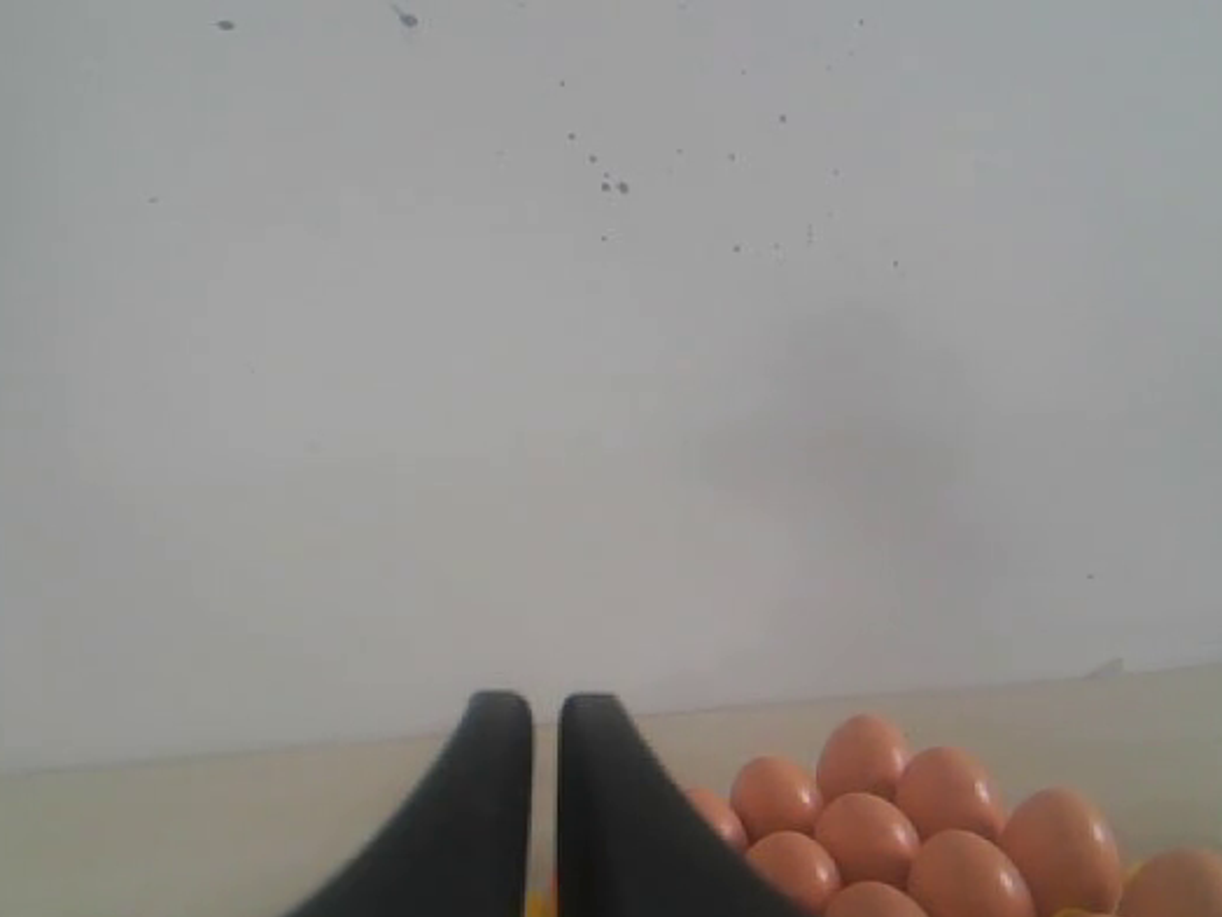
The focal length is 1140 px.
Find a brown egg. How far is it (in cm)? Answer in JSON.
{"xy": [868, 834], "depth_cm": 44.8}
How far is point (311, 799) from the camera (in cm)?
63.6
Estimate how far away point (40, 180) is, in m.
0.606
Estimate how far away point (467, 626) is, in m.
0.696
